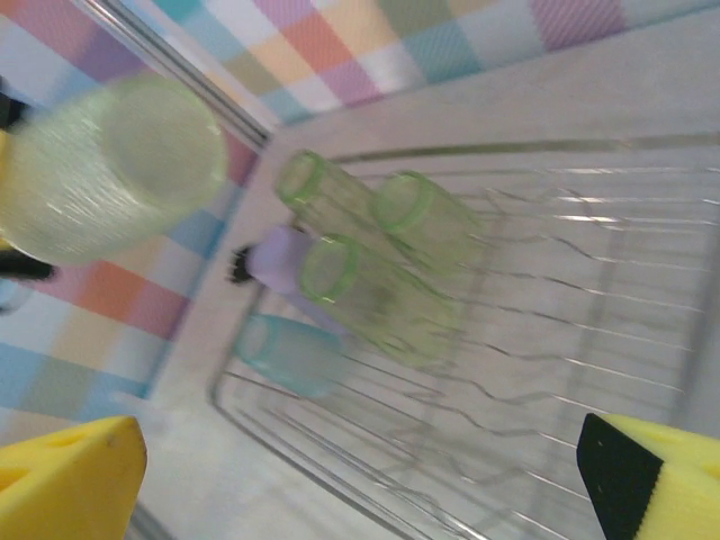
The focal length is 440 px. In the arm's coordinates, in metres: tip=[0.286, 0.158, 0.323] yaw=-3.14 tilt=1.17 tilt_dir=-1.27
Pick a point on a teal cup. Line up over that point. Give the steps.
Teal cup: pixel (287, 351)
Where the gripper would land: (626, 535)
Error right in the picture ≈ -0.242 m
Error up in the picture ≈ 0.168 m
Picture right, in the arm's axes = (cos(yaw), sin(yaw)) = (cos(-3.14), sin(-3.14)) = (-1.000, -0.002)
Picture up, in the arm's axes = (-sin(yaw), cos(yaw)) = (0.002, -1.000)
Move = error right × picture right + error up × picture up = -0.242 × (-1.000, -0.002) + 0.168 × (0.002, -1.000) = (0.242, -0.168) m
Target = tip + move = (0.286, 0.158) + (0.242, -0.168) = (0.528, -0.010) m
Length of the move = √(0.242² + (-0.168)²) = 0.295 m
Lined up before moving (within 0.02 m)? 0.295 ≥ 0.02, so no
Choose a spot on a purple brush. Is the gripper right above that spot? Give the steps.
Purple brush: pixel (279, 257)
Where the gripper would land: (626, 535)
Error right in the picture ≈ -0.201 m
Error up in the picture ≈ 0.232 m
Picture right, in the arm's axes = (cos(yaw), sin(yaw)) = (cos(-3.14), sin(-3.14)) = (-1.000, -0.002)
Picture up, in the arm's axes = (-sin(yaw), cos(yaw)) = (0.002, -1.000)
Move = error right × picture right + error up × picture up = -0.201 × (-1.000, -0.002) + 0.232 × (0.002, -1.000) = (0.201, -0.232) m
Target = tip + move = (0.286, 0.158) + (0.201, -0.232) = (0.487, -0.074) m
Length of the move = √(0.201² + (-0.232)²) = 0.307 m
Lined up (within 0.02 m)? 0.307 ≥ 0.02, so no
